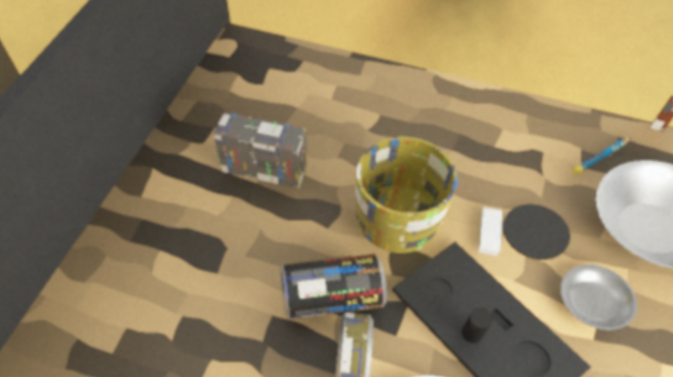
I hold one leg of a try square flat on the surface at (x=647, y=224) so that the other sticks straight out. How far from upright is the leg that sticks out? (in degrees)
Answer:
~0°
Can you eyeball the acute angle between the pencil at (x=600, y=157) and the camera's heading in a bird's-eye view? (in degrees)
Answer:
~53°
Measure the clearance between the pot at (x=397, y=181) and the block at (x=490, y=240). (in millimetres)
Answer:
~52 millimetres
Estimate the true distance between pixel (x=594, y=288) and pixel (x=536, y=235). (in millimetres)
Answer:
~95 millimetres
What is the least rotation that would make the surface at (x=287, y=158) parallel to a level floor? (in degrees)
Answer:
~90°
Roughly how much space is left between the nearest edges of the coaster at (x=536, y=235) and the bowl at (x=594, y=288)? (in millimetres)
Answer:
~31 millimetres
